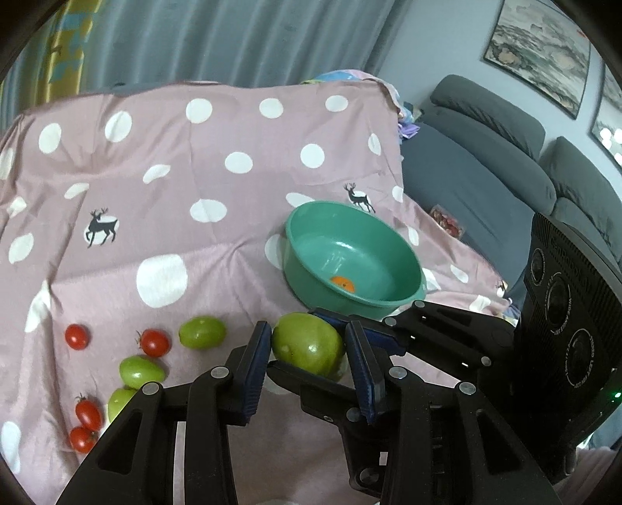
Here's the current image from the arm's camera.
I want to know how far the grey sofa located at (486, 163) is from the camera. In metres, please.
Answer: approximately 0.665 m
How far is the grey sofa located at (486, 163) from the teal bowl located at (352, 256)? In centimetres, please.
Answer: approximately 75.1 cm
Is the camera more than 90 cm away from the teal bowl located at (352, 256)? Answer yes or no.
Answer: no
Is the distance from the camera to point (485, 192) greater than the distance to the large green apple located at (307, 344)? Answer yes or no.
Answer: yes
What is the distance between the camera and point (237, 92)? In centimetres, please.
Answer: approximately 48.9 cm
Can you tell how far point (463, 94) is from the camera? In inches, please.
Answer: approximately 26.3 in
